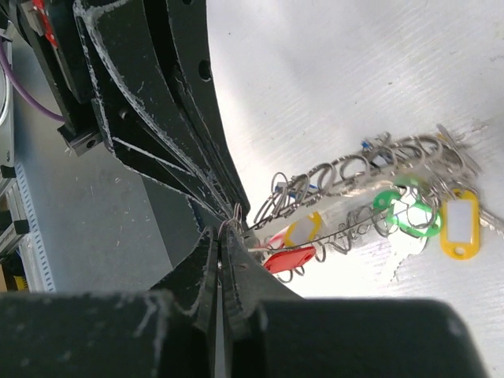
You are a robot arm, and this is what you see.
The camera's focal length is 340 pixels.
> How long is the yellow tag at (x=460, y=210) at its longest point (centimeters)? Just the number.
4.7
